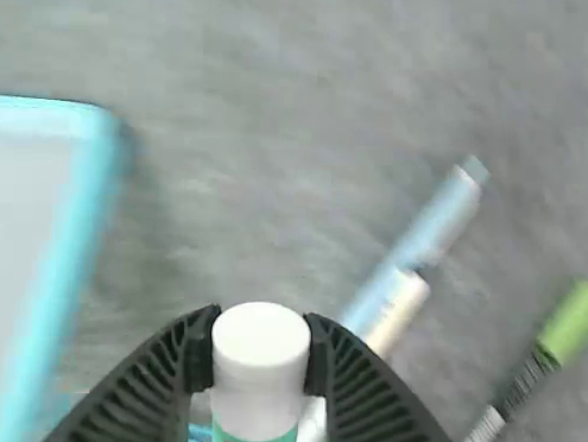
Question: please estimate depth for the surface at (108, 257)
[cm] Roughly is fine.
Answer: 30

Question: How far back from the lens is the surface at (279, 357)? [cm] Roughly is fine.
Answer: 11

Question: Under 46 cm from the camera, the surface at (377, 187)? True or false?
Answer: true

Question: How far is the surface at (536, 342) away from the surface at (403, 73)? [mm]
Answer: 168

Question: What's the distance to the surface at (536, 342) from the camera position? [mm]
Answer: 283

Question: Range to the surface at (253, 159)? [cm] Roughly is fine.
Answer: 31

